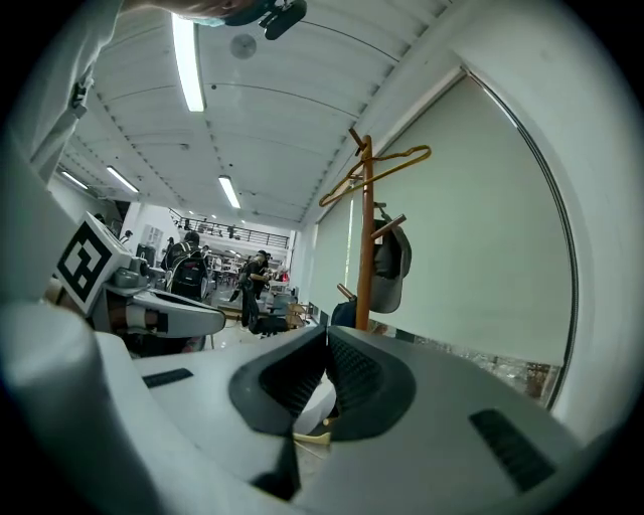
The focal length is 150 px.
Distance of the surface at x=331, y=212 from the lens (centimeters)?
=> 274.2 centimeters
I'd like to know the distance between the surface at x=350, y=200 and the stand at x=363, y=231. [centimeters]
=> 175.2 centimeters
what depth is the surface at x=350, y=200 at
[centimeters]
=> 200.6 centimeters
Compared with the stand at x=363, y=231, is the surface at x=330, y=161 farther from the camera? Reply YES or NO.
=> YES
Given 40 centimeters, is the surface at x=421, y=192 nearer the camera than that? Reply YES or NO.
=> NO
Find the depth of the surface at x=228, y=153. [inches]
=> 76.3 inches
